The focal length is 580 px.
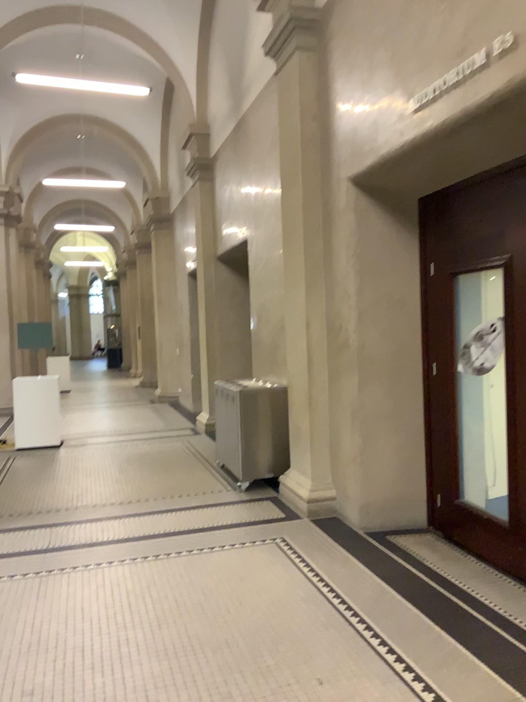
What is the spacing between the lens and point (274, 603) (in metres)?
3.41

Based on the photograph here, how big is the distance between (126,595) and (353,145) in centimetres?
342

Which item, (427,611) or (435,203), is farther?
(435,203)

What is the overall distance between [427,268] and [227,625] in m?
2.83

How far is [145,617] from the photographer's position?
3.30 meters

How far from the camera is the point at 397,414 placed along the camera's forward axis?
15.1ft

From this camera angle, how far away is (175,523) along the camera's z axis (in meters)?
4.73

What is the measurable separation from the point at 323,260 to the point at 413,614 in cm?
277

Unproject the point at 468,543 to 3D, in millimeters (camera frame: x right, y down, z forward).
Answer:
(1430, 1380, 4043)

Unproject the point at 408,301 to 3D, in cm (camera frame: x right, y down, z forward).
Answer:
(115, -33, 460)

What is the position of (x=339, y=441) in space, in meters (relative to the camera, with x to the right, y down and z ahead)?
(0.62, 0.78, 4.64)

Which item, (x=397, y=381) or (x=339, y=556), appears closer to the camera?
(x=339, y=556)

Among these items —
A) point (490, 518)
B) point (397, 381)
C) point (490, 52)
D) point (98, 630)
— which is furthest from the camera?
point (397, 381)

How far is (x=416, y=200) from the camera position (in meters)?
4.53

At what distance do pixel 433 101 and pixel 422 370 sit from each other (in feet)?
6.33

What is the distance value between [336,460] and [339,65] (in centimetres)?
311

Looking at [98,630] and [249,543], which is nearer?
[98,630]

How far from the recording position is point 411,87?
357cm

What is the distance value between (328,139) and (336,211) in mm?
664

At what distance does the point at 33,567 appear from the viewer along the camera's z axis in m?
4.02

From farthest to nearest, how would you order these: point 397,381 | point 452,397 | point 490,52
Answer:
point 397,381
point 452,397
point 490,52

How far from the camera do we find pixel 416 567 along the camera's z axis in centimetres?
385

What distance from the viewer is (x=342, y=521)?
4695 mm
